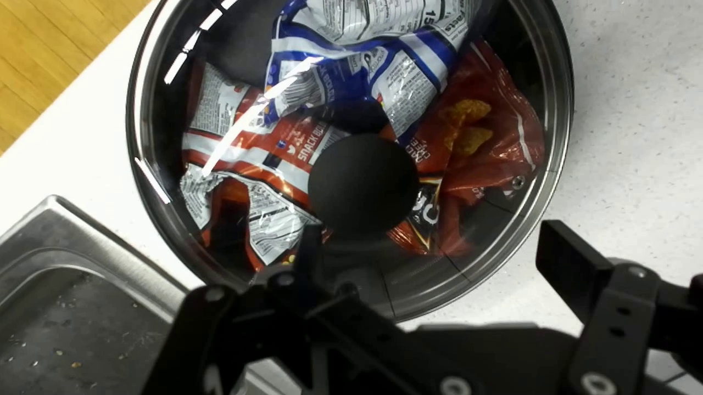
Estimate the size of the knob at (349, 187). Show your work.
Physical size: about 6.1 cm
Opposite edges: (308, 191), (418, 182)
Size in pixels = sqrt((418 - 308)^2 + (191 - 182)^2) = 110 px
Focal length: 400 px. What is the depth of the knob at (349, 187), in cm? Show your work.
Distance from the camera = focal length * physical size / size in pixels = 400 * 6.1 / 110 = 22.2 cm
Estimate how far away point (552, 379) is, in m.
0.081
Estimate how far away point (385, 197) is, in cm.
21.6
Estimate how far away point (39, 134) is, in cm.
31.1
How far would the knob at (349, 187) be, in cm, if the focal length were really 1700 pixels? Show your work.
Distance from the camera = focal length * physical size / size in pixels = 1700 * 6.1 / 110 = 94.3 cm
